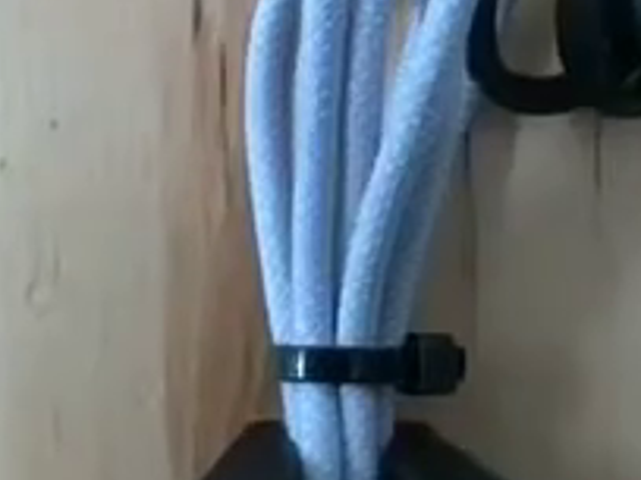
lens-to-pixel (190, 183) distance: 0.11 meters
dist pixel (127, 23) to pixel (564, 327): 0.06 meters
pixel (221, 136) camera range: 0.11 meters
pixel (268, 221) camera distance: 0.10 meters
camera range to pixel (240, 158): 0.11 meters
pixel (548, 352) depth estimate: 0.11 meters
